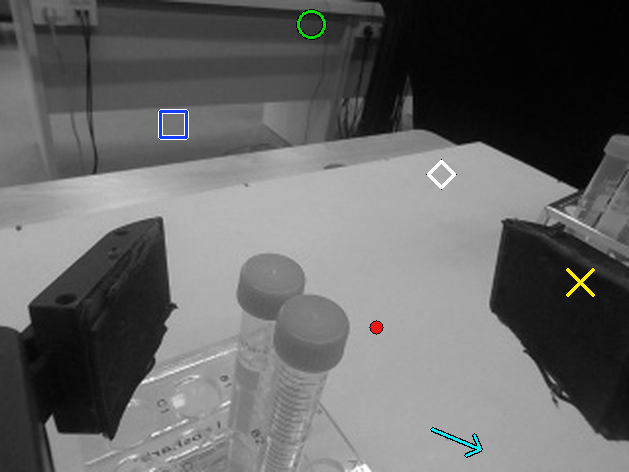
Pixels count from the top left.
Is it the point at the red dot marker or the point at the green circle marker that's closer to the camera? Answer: Between the point at the red dot marker and the point at the green circle marker, the one more in the foreground is the point at the red dot marker.
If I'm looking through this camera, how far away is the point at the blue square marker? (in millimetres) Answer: Looking through the camera, the point at the blue square marker is about 2233 mm away.
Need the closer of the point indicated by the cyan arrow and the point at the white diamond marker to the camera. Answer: Looking at the point indicated by the cyan arrow and the point at the white diamond marker, the camera sits closer to the point indicated by the cyan arrow.
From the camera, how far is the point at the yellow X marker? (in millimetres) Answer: Measured from the camera, the point at the yellow X marker is 78 mm away.
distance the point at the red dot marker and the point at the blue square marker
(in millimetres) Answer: The vector from the point at the red dot marker to the point at the blue square marker has a length of 2195 mm.
